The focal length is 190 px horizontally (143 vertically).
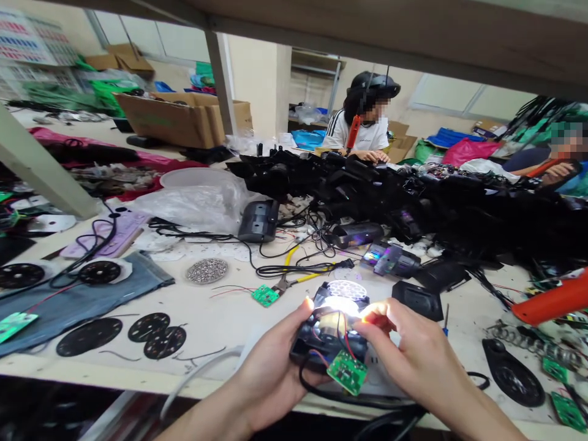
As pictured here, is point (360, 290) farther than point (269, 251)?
No

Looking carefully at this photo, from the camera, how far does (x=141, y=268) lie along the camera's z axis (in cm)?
39.5

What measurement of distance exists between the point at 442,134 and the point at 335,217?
9.257 feet

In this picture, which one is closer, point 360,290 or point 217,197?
point 360,290

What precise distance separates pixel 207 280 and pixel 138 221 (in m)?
0.240

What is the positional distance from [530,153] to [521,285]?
1877mm

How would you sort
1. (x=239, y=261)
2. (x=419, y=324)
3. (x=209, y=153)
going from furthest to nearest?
(x=209, y=153)
(x=239, y=261)
(x=419, y=324)

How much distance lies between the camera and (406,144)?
258.4 cm

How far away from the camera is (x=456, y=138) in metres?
1.893

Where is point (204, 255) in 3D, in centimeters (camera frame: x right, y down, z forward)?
(-17.7, 9.4, 43.2)

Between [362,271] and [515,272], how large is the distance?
0.444 m

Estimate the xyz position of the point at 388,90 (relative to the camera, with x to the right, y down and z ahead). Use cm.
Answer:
(43.8, -79.6, 82.3)

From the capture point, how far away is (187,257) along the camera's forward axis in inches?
16.89

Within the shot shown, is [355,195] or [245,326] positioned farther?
[355,195]

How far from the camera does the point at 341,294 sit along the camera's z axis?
26.9cm

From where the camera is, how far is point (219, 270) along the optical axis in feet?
1.298

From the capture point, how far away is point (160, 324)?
32.4 cm

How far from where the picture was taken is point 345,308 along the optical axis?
0.228 meters

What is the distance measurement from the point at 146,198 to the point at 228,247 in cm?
18.5

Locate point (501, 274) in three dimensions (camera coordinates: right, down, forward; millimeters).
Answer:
(539, 189, 423)

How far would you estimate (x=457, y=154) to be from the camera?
6.122ft

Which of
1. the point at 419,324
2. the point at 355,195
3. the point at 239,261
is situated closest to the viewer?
the point at 419,324

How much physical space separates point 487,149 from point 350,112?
81.28 inches
